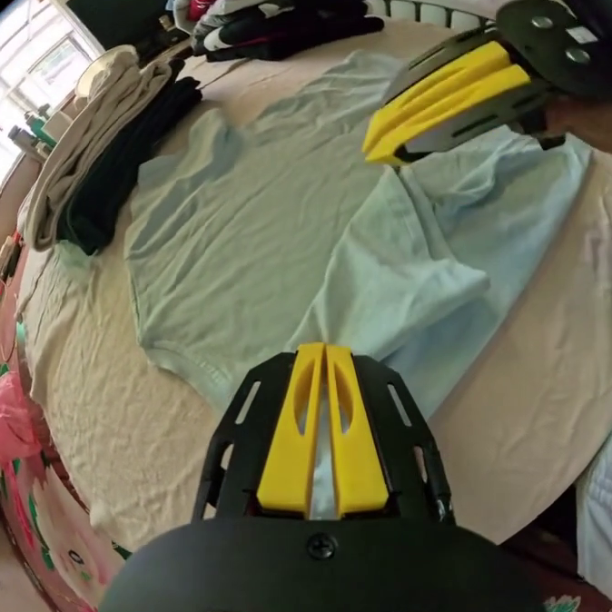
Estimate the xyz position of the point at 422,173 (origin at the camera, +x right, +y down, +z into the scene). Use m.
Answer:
(0.108, -0.131, 0.216)

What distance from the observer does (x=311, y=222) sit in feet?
0.732

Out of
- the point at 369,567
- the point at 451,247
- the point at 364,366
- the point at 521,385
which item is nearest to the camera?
the point at 369,567

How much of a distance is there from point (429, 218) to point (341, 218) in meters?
0.074

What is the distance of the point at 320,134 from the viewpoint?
268mm

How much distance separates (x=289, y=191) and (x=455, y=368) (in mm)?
214

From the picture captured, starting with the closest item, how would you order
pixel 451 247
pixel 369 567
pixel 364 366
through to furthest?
pixel 369 567 → pixel 364 366 → pixel 451 247

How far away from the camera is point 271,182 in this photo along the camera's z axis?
0.834 feet

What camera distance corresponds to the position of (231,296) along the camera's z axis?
0.213 m

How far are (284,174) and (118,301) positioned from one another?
0.234 meters

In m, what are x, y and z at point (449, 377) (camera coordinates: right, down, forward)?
(0.097, 0.046, 0.151)

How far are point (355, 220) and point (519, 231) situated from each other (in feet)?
0.487

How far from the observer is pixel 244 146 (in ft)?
0.953

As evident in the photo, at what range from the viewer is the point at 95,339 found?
0.253 m

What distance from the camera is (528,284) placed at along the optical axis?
0.534ft

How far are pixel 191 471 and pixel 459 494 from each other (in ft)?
0.720

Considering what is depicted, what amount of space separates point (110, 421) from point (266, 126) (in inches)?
15.74

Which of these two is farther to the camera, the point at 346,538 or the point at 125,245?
the point at 125,245

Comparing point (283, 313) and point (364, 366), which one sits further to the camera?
point (283, 313)

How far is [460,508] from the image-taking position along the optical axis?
0.123 metres

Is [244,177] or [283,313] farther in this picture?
[244,177]

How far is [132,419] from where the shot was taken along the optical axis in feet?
0.680

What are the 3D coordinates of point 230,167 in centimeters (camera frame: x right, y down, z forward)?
(-9.0, -16.6, 27.9)
